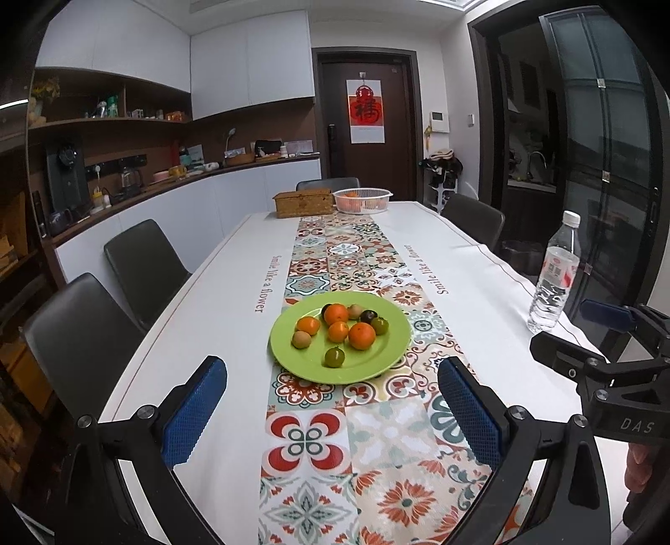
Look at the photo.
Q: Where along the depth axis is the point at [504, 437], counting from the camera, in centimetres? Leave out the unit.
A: 5.7
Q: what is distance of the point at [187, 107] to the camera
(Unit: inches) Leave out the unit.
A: 60.6
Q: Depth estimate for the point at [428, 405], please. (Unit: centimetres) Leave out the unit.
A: 28.5
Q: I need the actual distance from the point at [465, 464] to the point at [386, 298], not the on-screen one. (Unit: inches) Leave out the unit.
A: 13.7
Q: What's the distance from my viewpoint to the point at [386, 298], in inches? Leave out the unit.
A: 19.8
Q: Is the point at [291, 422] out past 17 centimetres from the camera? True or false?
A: true
